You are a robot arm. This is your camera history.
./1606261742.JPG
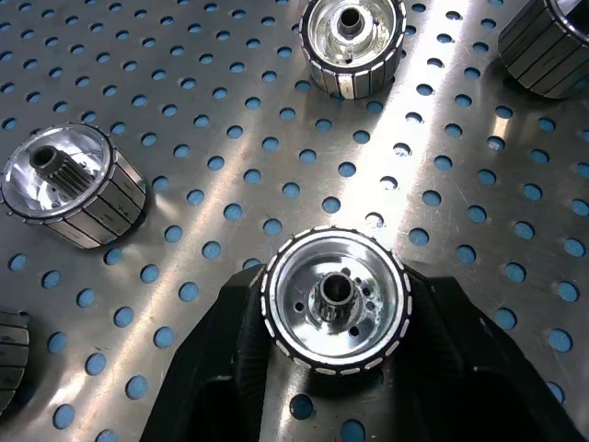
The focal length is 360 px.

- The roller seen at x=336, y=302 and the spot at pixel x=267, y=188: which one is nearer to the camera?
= roller seen at x=336, y=302
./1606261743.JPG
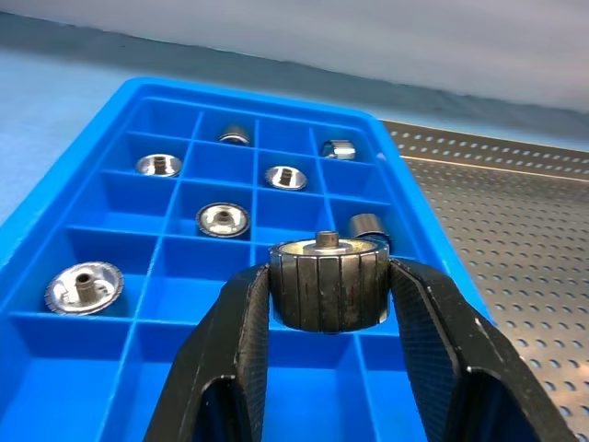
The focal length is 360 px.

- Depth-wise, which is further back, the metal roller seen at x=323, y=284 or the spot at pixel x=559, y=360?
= spot at pixel x=559, y=360
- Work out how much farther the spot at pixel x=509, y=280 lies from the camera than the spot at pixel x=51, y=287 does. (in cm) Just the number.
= 14.6
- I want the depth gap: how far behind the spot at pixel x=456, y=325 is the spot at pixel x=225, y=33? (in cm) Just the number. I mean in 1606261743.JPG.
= 47.9
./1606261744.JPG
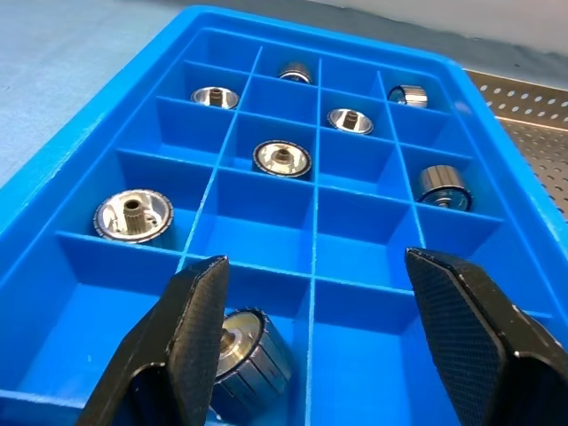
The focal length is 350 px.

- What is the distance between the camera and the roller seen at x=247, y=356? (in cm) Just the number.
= 11.3
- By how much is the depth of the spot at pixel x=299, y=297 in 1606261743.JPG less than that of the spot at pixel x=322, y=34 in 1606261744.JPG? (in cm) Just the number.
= 16.9
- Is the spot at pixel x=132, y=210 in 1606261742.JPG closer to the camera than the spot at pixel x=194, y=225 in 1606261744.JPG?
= Yes
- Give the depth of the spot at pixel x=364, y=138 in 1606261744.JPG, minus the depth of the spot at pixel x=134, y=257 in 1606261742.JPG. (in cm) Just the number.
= 8.7
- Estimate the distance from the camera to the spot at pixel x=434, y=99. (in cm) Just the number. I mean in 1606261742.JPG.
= 13.8
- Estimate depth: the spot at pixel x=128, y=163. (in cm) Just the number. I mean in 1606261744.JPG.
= 16.8
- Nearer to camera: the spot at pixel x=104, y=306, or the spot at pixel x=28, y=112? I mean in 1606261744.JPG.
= spot at pixel x=104, y=306
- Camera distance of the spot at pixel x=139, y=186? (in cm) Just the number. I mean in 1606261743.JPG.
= 23.5
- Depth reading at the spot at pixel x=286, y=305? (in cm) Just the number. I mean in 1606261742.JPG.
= 9.3
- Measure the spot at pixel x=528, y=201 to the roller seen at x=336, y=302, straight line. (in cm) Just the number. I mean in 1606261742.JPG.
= 8.1
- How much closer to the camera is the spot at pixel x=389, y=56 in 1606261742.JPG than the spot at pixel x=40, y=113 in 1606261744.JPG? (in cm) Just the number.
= 10.5
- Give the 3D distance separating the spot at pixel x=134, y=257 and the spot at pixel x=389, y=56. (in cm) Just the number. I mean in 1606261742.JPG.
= 11.3
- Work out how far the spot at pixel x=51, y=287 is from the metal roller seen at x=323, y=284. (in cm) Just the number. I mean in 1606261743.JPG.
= 13.8
